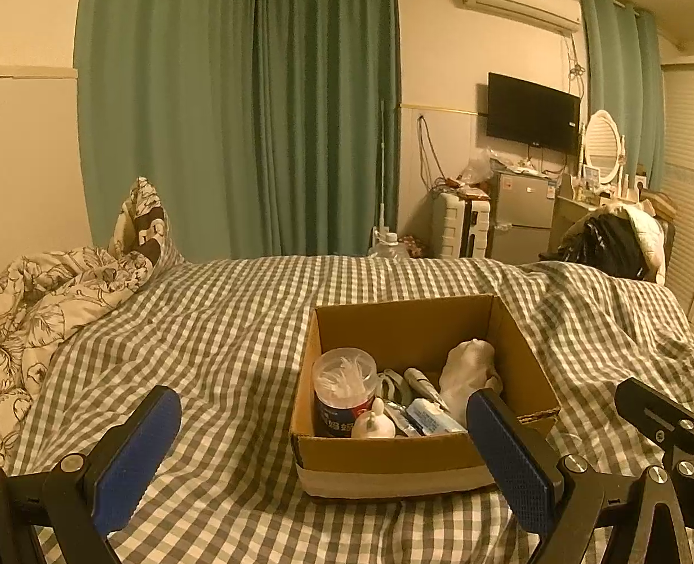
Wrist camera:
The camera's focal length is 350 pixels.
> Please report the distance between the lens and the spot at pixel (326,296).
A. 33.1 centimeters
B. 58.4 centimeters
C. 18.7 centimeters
B. 58.4 centimeters
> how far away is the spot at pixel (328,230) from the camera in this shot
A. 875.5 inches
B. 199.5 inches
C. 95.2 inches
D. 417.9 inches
C. 95.2 inches
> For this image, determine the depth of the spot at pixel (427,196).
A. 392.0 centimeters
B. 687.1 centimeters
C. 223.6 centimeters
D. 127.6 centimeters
C. 223.6 centimeters
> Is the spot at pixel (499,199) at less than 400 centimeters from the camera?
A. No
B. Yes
B. Yes
